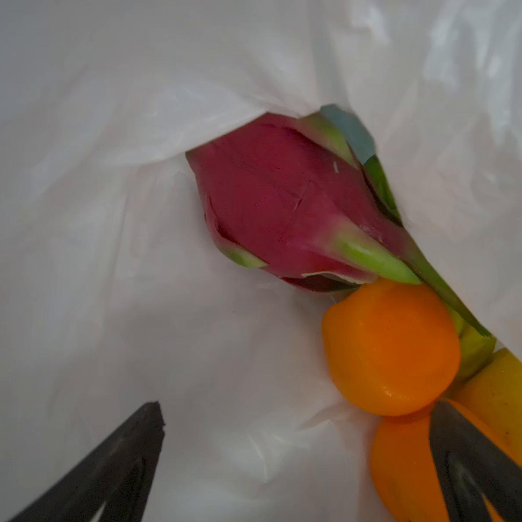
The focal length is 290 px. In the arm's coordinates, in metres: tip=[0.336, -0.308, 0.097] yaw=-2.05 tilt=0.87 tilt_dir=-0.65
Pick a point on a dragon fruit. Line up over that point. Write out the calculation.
Dragon fruit: at (302, 218)
Going straight down, the gripper lands at: (267, 404)
Gap right in the picture ≈ 0.005 m
Gap up in the picture ≈ 0.073 m
Picture right, in the arm's axes = (cos(yaw), sin(yaw)) = (cos(-2.05), sin(-2.05)) = (-0.461, -0.887)
Picture up, in the arm's axes = (-sin(yaw), cos(yaw)) = (0.887, -0.461)
Move = gap right × picture right + gap up × picture up = 0.005 × (-0.461, -0.887) + 0.073 × (0.887, -0.461) = (0.062, -0.038) m
New position = tip + move = (0.336, -0.308) + (0.062, -0.038) = (0.398, -0.346) m
Length of the move = √(0.062² + (-0.038)²) = 0.073 m
Lined up before the move (within 0.02 m)? 0.073 ≥ 0.02, so no
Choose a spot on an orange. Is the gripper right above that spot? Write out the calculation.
Orange: at (392, 345)
Going straight down, the gripper lands at: (267, 404)
Gap right in the picture ≈ 0.058 m
Gap up in the picture ≈ 0.027 m
Picture right, in the arm's axes = (cos(yaw), sin(yaw)) = (cos(-2.05), sin(-2.05)) = (-0.461, -0.887)
Picture up, in the arm's axes = (-sin(yaw), cos(yaw)) = (0.887, -0.461)
Move = gap right × picture right + gap up × picture up = 0.058 × (-0.461, -0.887) + 0.027 × (0.887, -0.461) = (-0.003, -0.064) m
New position = tip + move = (0.336, -0.308) + (-0.003, -0.064) = (0.333, -0.372) m
Length of the move = √((-0.003)² + (-0.064)²) = 0.064 m
Lined up (within 0.02 m)? 0.064 ≥ 0.02, so no
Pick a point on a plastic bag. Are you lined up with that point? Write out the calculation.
Plastic bag: at (70, 305)
Going straight down, the gripper lands at: (267, 404)
Gap right in the picture ≈ -0.115 m
Gap up in the picture ≈ 0.051 m
Picture right, in the arm's axes = (cos(yaw), sin(yaw)) = (cos(-2.05), sin(-2.05)) = (-0.461, -0.887)
Picture up, in the arm's axes = (-sin(yaw), cos(yaw)) = (0.887, -0.461)
Move = gap right × picture right + gap up × picture up = -0.115 × (-0.461, -0.887) + 0.051 × (0.887, -0.461) = (0.098, 0.078) m
New position = tip + move = (0.336, -0.308) + (0.098, 0.078) = (0.434, -0.230) m
Length of the move = √(0.098² + 0.078²) = 0.125 m
Lined up (within 0.02 m)? 0.125 ≥ 0.02, so no
